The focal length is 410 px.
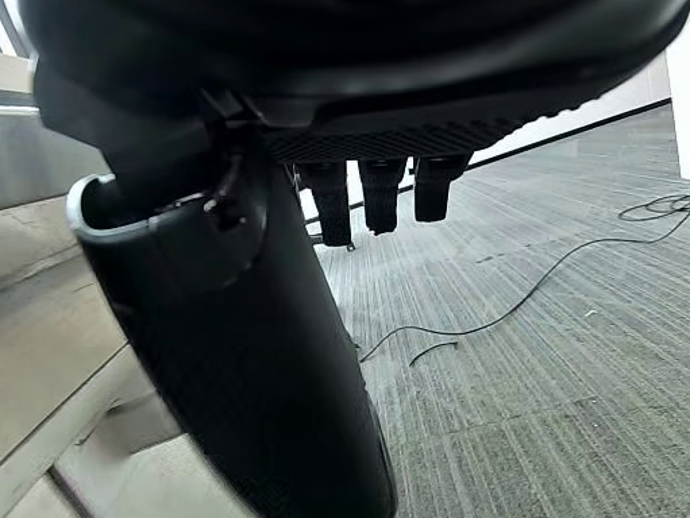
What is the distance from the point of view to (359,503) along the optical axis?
0.249 ft

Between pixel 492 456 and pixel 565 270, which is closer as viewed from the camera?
pixel 492 456

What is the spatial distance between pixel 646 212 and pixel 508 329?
2.600 feet

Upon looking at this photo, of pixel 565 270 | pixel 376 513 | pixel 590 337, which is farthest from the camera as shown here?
pixel 565 270

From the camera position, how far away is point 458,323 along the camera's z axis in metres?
1.207

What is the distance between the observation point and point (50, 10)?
4.4 centimetres

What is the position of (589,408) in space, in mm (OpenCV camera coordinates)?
(431, 264, 743)

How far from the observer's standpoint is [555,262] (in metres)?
1.341

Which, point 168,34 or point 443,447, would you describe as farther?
point 443,447

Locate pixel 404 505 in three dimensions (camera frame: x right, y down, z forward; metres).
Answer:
(0.097, 0.410, 0.690)

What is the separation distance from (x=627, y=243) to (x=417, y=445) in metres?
0.975

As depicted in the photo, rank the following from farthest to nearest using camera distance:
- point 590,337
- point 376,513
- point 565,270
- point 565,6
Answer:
point 565,270
point 590,337
point 376,513
point 565,6

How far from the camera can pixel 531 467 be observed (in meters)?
0.673

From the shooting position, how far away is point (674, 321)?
34.55 inches

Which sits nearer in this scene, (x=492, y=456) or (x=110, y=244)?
(x=110, y=244)

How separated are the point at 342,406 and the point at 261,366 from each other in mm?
16

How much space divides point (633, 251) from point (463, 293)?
0.497m

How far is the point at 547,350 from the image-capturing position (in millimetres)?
941

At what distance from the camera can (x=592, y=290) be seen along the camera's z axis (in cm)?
111.9

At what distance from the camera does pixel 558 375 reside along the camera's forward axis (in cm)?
85.1

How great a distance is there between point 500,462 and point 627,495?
0.177m

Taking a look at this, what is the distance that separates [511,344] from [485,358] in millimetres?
74

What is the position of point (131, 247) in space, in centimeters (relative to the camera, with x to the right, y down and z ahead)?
(-2.8, -0.2, 5.2)
